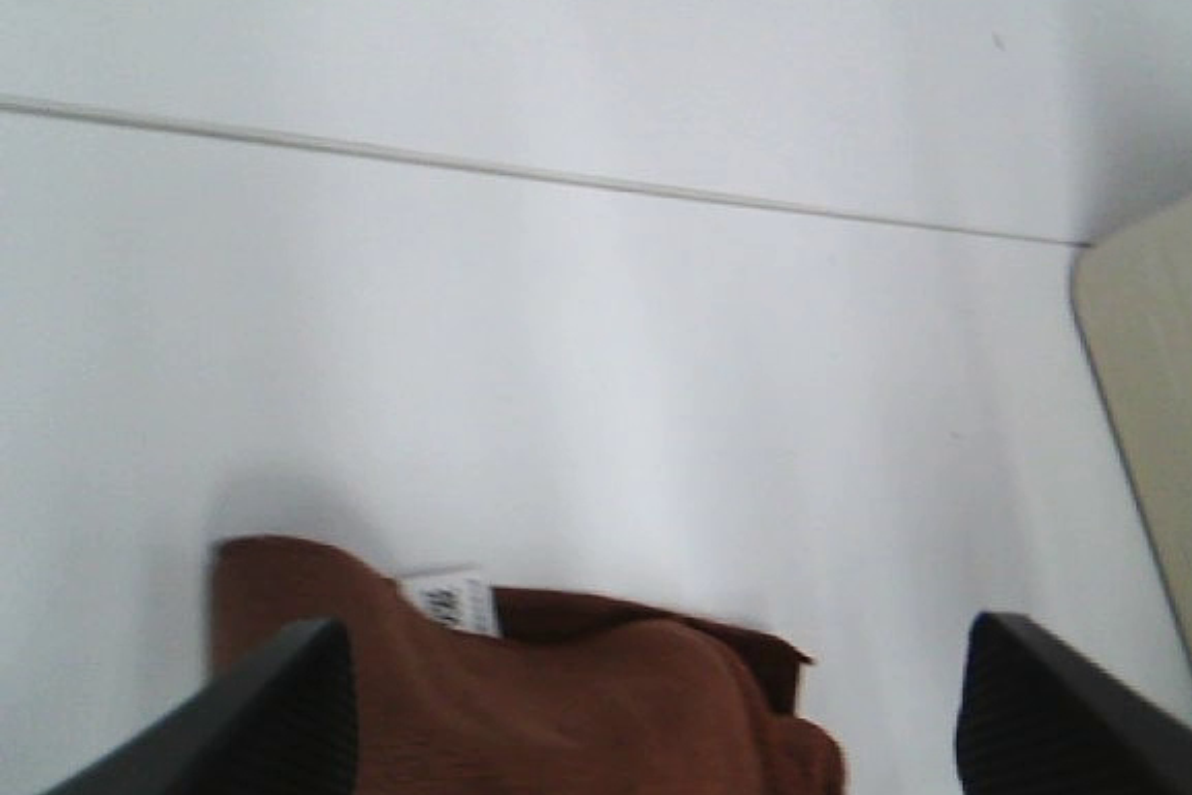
I'm curious how wide the small white tag is.
Around 20 mm, I'd say.

